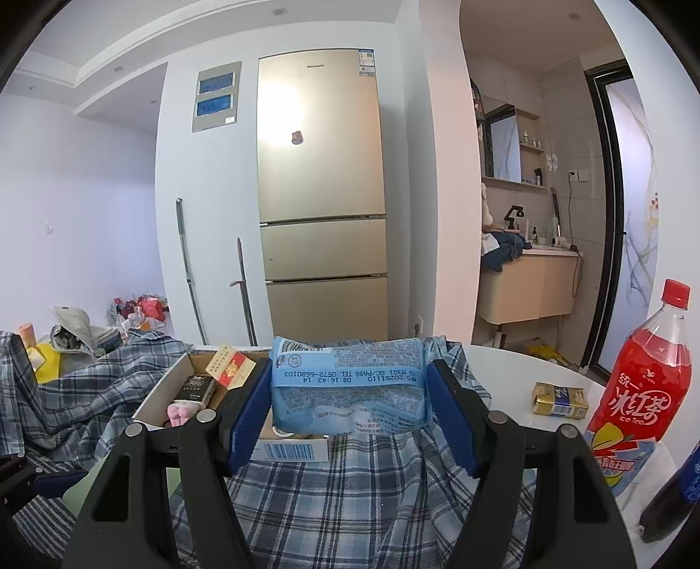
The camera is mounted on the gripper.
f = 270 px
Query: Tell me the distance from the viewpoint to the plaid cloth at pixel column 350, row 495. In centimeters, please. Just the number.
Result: 20.4
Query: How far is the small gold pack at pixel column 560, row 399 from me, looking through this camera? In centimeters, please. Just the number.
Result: 25.8
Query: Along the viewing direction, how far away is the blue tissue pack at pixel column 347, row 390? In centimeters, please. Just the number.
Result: 10.4
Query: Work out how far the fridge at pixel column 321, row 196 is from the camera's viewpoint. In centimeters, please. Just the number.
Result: 104.6
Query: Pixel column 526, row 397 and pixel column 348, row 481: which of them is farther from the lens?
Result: pixel column 526, row 397
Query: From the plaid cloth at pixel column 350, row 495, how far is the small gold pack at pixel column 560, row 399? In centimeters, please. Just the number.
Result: 29.4
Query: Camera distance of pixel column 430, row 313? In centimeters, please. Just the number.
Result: 136.2
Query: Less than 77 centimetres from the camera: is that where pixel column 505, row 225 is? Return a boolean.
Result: false
